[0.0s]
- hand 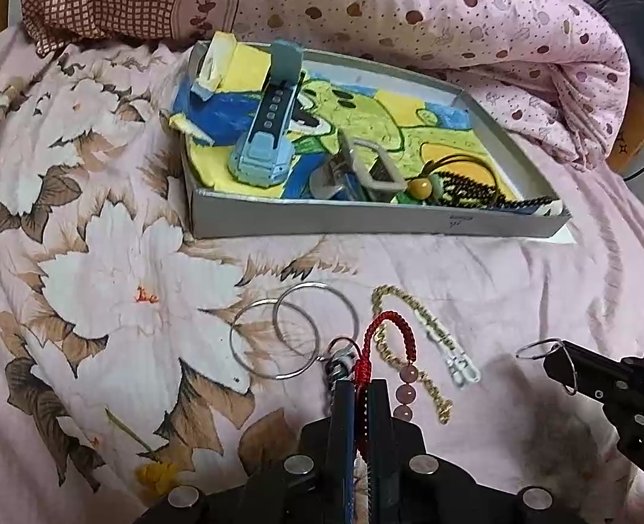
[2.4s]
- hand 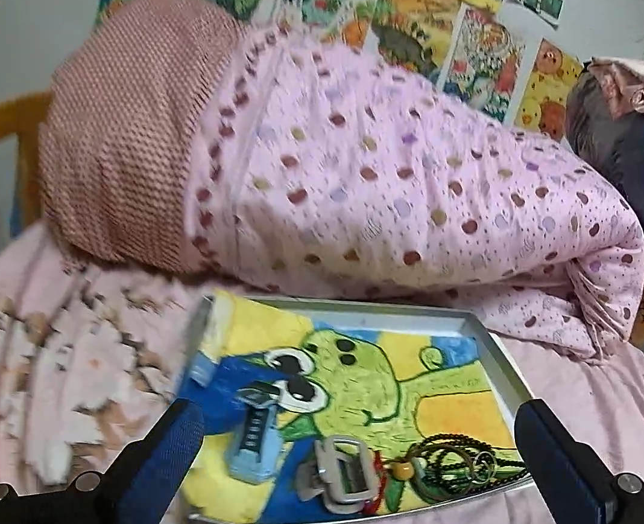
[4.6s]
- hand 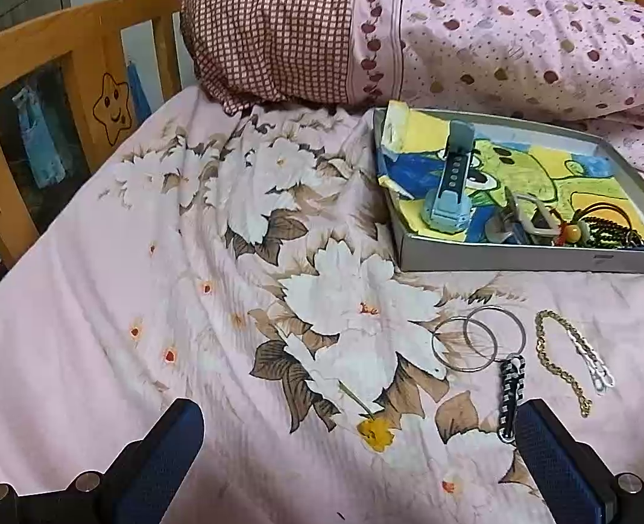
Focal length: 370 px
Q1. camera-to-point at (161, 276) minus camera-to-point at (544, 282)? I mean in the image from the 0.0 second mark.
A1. -9.9 cm.

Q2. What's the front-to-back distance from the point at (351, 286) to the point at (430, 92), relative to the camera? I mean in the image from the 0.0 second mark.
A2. 22.7 cm.

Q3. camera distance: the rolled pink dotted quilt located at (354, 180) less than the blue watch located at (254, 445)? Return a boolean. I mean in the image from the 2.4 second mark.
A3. False

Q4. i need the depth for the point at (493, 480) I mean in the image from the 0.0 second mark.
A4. 15.2 cm.

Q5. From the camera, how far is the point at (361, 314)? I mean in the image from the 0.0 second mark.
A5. 20.1 cm.

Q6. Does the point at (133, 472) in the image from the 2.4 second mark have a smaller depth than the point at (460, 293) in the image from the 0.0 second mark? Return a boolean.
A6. True

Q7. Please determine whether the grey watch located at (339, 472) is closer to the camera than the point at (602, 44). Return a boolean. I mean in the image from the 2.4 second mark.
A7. True

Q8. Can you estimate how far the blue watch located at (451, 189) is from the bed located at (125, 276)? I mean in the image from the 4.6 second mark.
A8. 26.6 cm.

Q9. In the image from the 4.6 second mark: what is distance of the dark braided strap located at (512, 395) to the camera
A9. 19.2 cm.

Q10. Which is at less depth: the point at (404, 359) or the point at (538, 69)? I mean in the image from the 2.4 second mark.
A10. The point at (404, 359).

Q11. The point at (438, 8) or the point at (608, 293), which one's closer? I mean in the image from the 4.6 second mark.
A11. The point at (608, 293).

